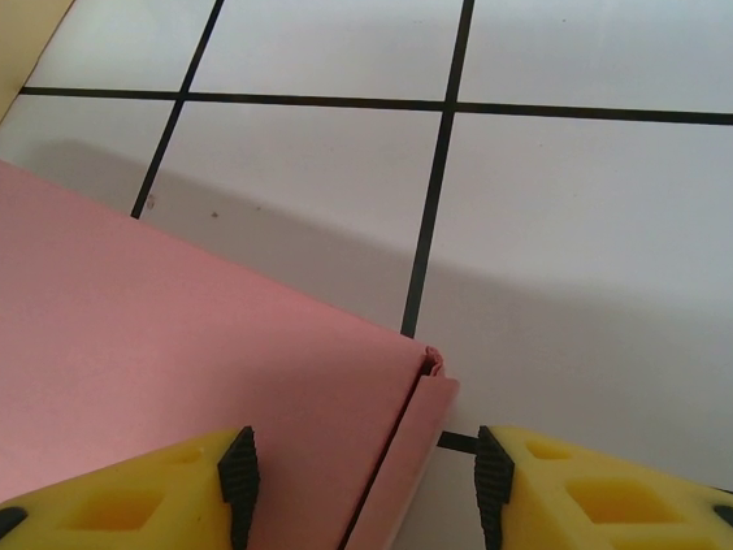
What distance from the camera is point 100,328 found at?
0.376 ft

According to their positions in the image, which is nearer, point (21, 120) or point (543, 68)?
point (543, 68)

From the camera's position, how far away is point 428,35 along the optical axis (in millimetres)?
176

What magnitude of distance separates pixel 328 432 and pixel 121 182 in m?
0.132

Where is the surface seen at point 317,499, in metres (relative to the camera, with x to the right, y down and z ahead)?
(-0.009, 0.040, 0.092)

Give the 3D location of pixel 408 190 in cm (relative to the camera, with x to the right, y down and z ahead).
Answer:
(1.3, -2.6, 15.6)

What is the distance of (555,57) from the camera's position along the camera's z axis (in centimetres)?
16.2

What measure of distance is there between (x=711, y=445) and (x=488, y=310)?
0.058 meters

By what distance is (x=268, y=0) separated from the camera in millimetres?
198

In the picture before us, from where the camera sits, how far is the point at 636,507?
0.231ft

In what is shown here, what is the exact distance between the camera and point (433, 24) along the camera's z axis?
0.581 ft

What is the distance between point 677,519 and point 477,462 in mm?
38

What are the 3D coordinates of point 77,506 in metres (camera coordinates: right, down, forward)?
(-0.037, 0.030, 0.065)

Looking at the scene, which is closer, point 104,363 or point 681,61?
point 104,363

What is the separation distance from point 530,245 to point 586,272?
0.053 feet

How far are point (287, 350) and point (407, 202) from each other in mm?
69

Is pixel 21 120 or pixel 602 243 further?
pixel 21 120

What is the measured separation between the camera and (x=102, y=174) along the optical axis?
18.3 centimetres

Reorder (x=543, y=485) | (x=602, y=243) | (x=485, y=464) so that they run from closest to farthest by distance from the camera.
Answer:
(x=543, y=485) < (x=485, y=464) < (x=602, y=243)

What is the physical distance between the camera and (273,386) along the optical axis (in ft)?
0.332

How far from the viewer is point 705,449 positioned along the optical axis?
118mm

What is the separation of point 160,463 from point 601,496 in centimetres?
6.3

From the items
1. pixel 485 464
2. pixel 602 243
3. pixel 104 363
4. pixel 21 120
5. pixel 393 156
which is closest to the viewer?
pixel 485 464
